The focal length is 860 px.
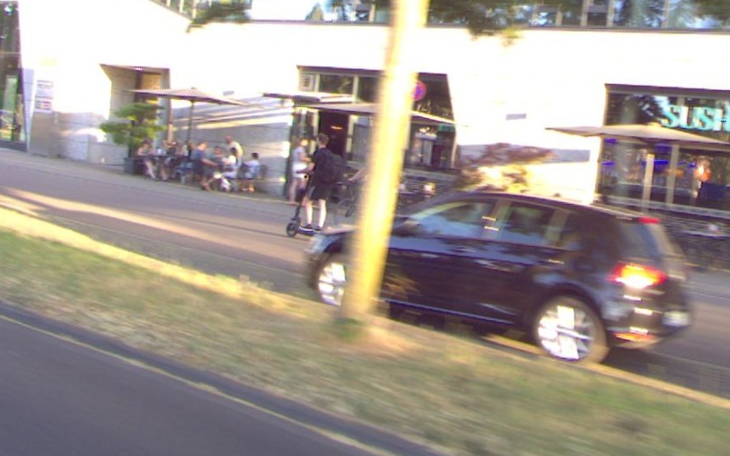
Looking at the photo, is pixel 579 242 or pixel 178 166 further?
pixel 178 166

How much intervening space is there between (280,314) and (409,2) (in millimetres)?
3106

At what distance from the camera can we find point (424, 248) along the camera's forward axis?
8.48 metres

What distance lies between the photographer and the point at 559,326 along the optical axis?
302 inches

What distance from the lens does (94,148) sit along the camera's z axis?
105 ft

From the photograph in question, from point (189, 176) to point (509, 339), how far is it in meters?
19.7

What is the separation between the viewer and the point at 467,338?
8.68m

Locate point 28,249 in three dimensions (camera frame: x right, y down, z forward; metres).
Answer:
(-3.69, 0.22, 10.26)

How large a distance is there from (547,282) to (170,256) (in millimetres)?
6578

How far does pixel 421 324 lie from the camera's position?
9.25 meters

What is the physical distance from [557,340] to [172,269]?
549cm

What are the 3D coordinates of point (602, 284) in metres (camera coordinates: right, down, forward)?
(2.09, 0.48, 7.42)

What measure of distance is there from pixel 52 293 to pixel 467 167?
12.8 metres

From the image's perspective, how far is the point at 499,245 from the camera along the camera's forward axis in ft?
26.3

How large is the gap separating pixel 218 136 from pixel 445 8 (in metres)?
18.6

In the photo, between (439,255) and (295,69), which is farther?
(295,69)

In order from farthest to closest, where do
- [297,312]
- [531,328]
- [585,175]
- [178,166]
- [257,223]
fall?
[178,166]
[585,175]
[257,223]
[297,312]
[531,328]

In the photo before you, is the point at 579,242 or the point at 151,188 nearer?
the point at 579,242

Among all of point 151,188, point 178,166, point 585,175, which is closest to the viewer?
point 585,175

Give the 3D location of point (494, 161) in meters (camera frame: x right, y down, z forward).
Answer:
(3.14, -1.54, 20.41)

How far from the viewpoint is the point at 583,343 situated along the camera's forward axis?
25.0ft

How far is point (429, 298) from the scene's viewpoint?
27.7 feet

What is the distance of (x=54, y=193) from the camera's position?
20.3 meters
